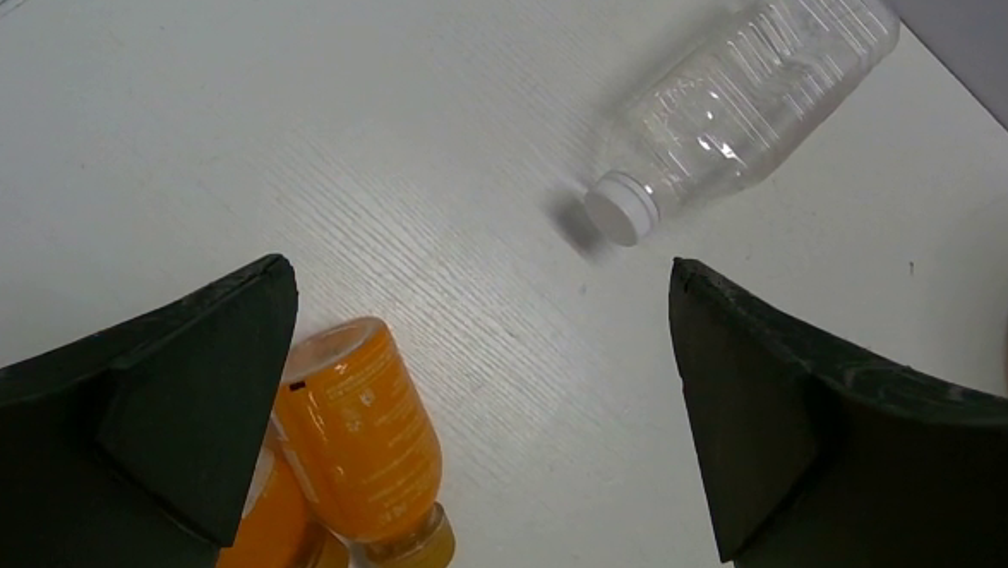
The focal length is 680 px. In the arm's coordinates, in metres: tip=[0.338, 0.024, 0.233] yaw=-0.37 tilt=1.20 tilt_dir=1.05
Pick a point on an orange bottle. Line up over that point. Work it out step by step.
Orange bottle: at (350, 421)
Going straight down, the gripper lands at: (362, 332)
Offset right in the picture ≈ -0.004 m
Offset up in the picture ≈ -0.037 m
Picture right, in the arm's axes = (cos(yaw), sin(yaw)) = (cos(-0.37), sin(-0.37)) = (0.932, -0.362)
Picture up, in the arm's axes = (-sin(yaw), cos(yaw)) = (0.362, 0.932)
Move = offset right · picture right + offset up · picture up = -0.004 · (0.932, -0.362) + (-0.037) · (0.362, 0.932) = (-0.017, -0.033) m
New position = tip + move = (0.338, 0.024) + (-0.017, -0.033) = (0.321, -0.009) m
Distance to move = √((-0.017)² + (-0.033)²) = 0.037 m
Already lined up (within 0.02 m)? 0.037 ≥ 0.02, so no
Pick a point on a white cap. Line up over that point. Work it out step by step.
White cap: at (621, 206)
Going straight down, the gripper lands at: (362, 332)
Offset right in the picture ≈ 0.130 m
Offset up in the picture ≈ 0.070 m
Picture right, in the arm's axes = (cos(yaw), sin(yaw)) = (cos(-0.37), sin(-0.37)) = (0.932, -0.362)
Picture up, in the arm's axes = (-sin(yaw), cos(yaw)) = (0.362, 0.932)
Move = offset right · picture right + offset up · picture up = 0.130 · (0.932, -0.362) + 0.070 · (0.362, 0.932) = (0.147, 0.018) m
New position = tip + move = (0.338, 0.024) + (0.147, 0.018) = (0.485, 0.042) m
Distance to move = √(0.147² + 0.018²) = 0.148 m
Already lined up (within 0.02 m)? 0.148 ≥ 0.02, so no
